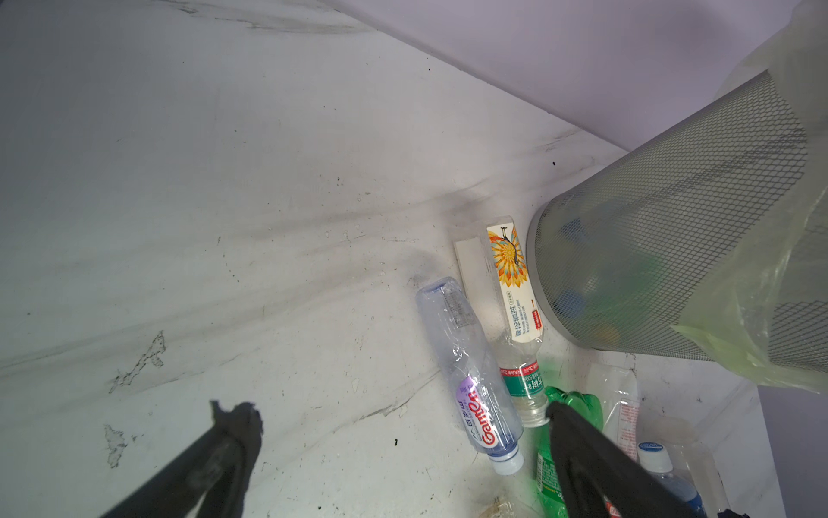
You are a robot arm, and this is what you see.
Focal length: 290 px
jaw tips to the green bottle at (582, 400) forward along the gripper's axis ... 6 in.
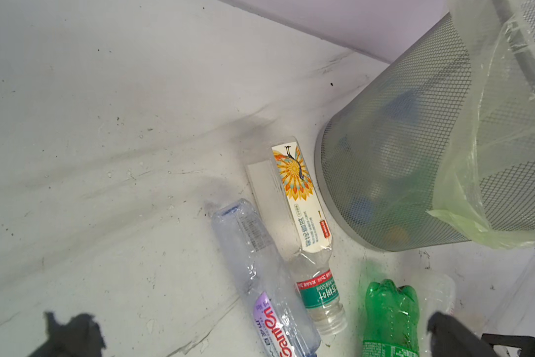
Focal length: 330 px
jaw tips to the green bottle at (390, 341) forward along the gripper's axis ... 7 in.
